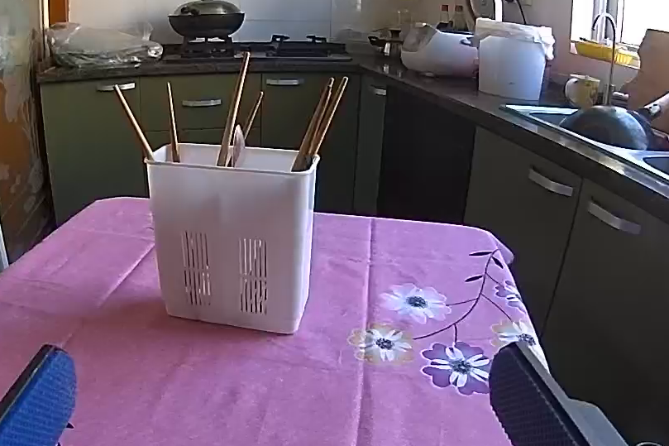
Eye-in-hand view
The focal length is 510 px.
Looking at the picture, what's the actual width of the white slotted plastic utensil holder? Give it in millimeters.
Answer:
That'd be about 138 mm.
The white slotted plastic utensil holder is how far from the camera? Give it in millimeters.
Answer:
Looks like 425 mm.
